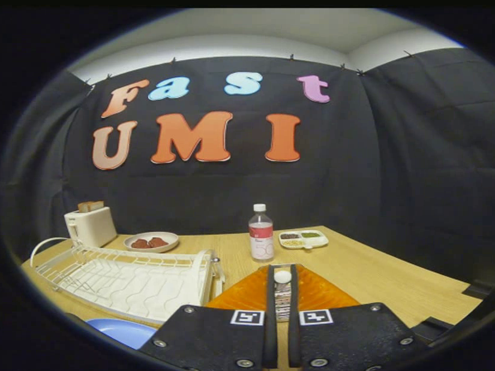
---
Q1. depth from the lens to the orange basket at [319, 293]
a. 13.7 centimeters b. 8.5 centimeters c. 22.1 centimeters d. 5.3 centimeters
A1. b.

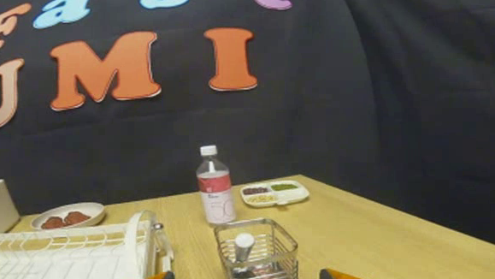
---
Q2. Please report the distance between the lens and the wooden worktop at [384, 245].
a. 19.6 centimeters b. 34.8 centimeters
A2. b.

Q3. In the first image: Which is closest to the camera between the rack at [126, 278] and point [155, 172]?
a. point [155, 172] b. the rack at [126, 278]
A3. b.

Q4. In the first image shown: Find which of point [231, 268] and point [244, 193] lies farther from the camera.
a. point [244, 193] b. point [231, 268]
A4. a.

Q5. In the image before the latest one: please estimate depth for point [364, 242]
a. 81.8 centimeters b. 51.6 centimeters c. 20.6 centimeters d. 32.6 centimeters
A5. a.

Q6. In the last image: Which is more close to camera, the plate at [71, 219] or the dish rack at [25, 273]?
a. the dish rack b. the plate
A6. a.

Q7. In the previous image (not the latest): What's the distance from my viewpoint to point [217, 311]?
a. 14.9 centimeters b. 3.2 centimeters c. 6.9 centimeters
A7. c.

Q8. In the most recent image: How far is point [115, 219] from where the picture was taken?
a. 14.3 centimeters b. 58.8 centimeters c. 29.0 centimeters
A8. b.

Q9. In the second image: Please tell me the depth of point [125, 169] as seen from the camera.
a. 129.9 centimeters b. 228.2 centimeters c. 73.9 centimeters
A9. c.

